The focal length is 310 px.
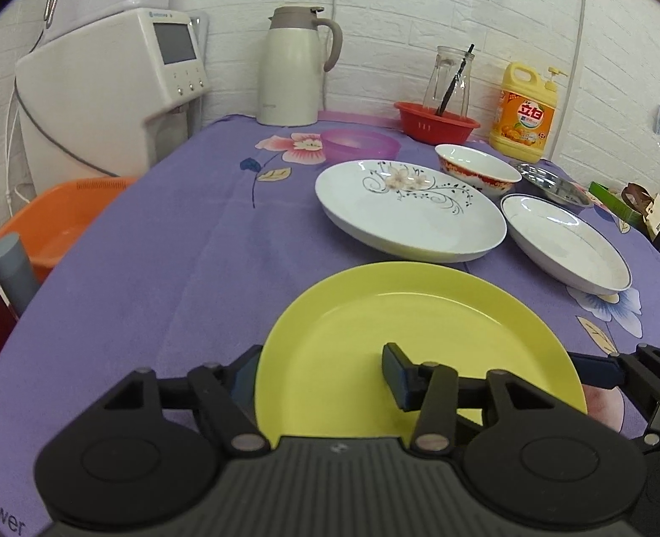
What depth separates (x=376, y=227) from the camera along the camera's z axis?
0.270 m

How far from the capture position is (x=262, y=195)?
1.000 feet

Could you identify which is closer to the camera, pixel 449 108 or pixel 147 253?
pixel 147 253

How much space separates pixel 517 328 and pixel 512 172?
0.250m

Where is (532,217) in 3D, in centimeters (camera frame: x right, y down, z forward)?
(23.7, -6.1, 31.1)

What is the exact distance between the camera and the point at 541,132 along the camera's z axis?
0.556 meters

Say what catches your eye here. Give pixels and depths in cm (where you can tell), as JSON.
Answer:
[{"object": "bench", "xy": [164, 269], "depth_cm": 20.6}, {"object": "steel bowl", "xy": [551, 184]}, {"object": "red-patterned bowl", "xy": [477, 167]}, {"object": "floral plate", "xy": [410, 210], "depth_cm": 30.0}, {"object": "yellow plate", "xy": [416, 332], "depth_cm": 17.2}, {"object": "purple bowl", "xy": [360, 144]}]

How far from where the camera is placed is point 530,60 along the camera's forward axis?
0.540m

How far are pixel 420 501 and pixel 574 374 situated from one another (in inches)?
6.02

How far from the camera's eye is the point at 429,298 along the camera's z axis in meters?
0.194

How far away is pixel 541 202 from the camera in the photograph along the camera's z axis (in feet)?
1.037

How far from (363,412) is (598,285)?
0.737ft

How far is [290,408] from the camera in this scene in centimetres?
12.9

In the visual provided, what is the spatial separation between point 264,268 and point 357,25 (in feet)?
2.068

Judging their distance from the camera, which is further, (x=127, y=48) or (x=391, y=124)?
(x=391, y=124)

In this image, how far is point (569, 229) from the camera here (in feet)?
0.994

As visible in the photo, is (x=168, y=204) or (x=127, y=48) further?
(x=127, y=48)

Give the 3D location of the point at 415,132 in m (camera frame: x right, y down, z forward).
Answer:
(0.162, -0.262, 0.552)
